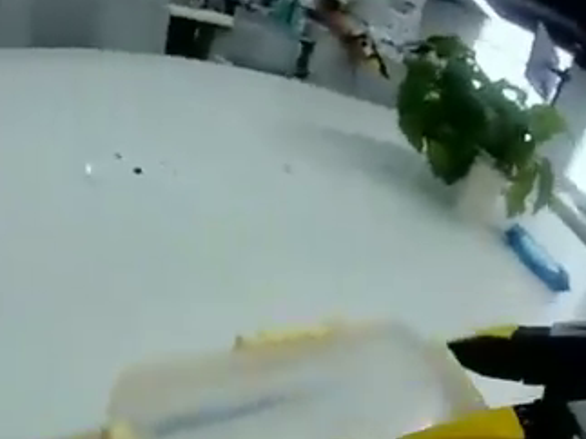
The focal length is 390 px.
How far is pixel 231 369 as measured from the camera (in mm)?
219

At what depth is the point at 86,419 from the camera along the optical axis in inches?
5.99

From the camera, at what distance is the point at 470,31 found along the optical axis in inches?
187.48

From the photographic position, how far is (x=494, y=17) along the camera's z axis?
4.499 meters

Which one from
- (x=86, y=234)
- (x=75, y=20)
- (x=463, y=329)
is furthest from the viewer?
(x=75, y=20)

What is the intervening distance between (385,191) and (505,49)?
18.330 feet

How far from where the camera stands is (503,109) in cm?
57.4

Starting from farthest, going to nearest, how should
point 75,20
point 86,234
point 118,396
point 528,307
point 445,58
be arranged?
1. point 75,20
2. point 445,58
3. point 528,307
4. point 86,234
5. point 118,396

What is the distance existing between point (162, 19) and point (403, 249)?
2.687ft

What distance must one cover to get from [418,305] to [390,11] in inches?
50.91

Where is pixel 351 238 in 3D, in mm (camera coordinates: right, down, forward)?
(64, 20, 420)

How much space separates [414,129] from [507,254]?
290 mm

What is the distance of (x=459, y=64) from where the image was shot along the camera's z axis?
1.941 ft

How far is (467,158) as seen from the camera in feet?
2.055

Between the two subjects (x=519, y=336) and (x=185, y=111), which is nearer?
(x=519, y=336)

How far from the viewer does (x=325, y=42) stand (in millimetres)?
1392

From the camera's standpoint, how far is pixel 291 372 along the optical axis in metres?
0.236

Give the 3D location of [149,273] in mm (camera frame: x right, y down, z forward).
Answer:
(-101, 37, 258)

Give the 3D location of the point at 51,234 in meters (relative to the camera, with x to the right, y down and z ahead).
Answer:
(-0.178, 0.007, 0.247)

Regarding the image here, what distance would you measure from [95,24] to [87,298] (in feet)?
2.699

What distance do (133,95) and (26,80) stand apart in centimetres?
18.6

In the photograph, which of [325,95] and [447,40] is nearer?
[447,40]

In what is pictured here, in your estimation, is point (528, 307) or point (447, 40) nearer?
point (528, 307)
